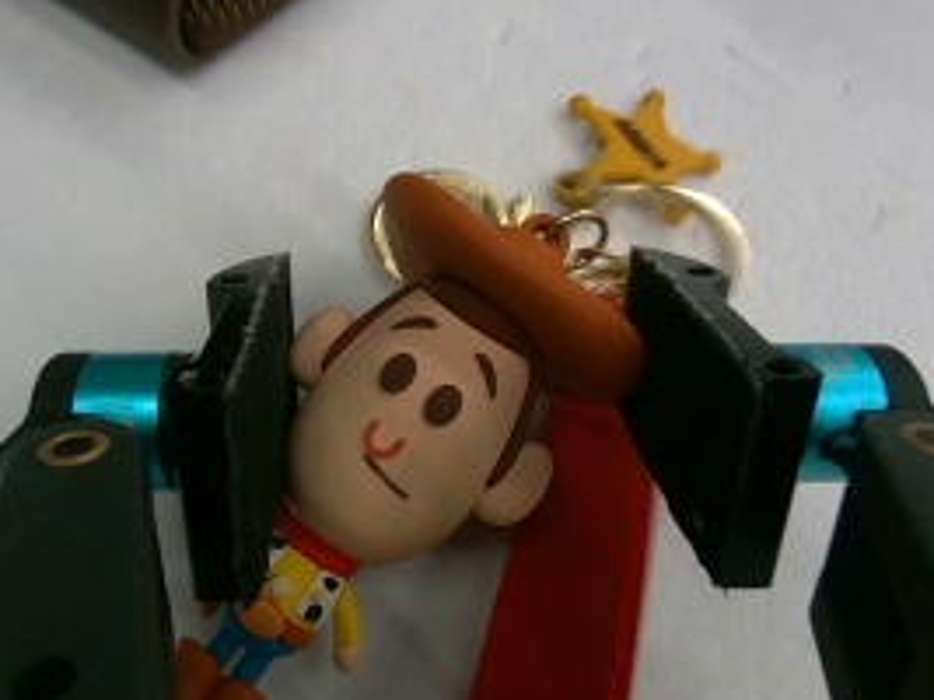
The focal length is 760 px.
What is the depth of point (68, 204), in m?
0.119
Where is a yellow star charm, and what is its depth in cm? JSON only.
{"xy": [641, 155], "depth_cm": 13.8}
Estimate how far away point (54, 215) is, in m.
0.118
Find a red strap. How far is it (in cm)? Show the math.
Position in the image: (550, 687)
Edge pixels: (501, 582), (638, 610)
Apparent size = sqrt((638 - 501)^2 + (610 - 582)^2) = 140 px
Physical size: about 1.8 cm
Distance = focal length * physical size / apparent size = 760 * 1.8 / 140 = 9.8 cm
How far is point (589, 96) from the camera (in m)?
0.145
